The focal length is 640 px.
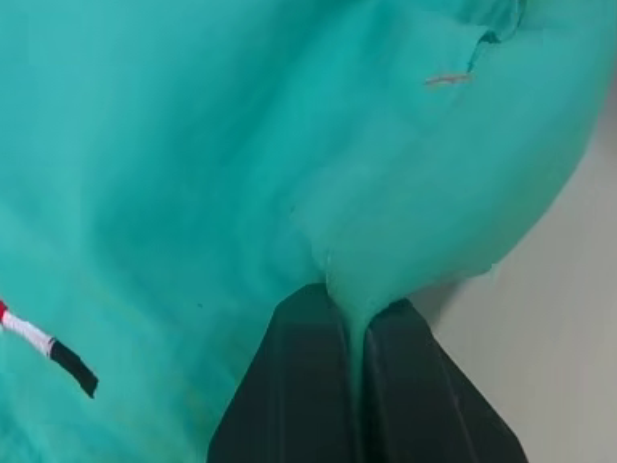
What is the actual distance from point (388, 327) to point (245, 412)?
21 mm

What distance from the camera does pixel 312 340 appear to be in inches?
2.88

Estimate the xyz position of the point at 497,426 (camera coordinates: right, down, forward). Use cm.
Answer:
(2.0, 2.1, 6.7)

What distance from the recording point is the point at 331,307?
80 millimetres

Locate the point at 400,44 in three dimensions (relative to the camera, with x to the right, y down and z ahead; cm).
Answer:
(2.1, -4.4, 14.9)

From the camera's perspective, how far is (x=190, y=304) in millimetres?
111

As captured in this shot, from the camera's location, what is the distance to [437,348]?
0.244 ft

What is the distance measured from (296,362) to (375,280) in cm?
2.2

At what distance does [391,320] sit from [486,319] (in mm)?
123

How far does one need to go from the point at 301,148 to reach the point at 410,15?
0.167 feet

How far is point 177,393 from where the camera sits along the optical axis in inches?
4.18

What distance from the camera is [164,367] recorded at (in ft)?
0.355

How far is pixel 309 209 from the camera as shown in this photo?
0.374 ft

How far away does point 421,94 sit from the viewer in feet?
0.454

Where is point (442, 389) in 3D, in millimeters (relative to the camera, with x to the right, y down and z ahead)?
(15, 17, 69)

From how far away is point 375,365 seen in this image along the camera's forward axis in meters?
0.071

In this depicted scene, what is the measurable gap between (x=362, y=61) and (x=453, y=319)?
0.084 m
